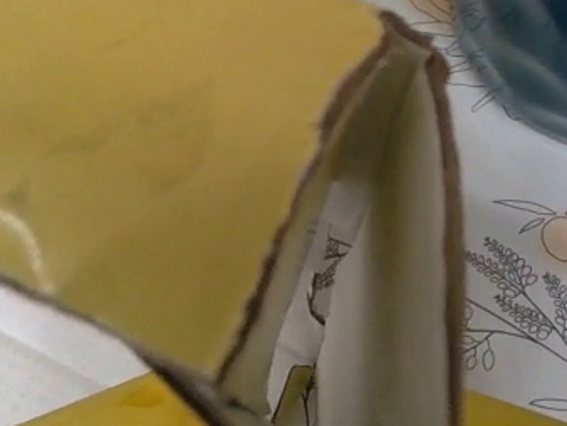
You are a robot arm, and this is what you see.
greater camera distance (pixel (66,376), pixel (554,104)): Pixel (66,376).
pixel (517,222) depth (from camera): 16.4 cm.
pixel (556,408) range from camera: 15.8 cm.
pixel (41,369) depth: 17.4 cm.
